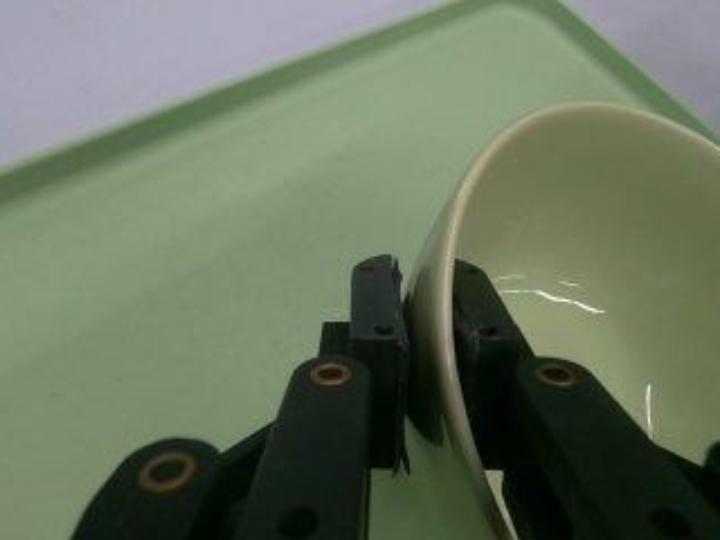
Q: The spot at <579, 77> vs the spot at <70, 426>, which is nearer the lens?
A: the spot at <70, 426>
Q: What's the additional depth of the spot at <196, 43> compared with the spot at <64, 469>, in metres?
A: approximately 0.084 meters
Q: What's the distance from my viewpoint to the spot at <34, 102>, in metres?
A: approximately 0.178 meters
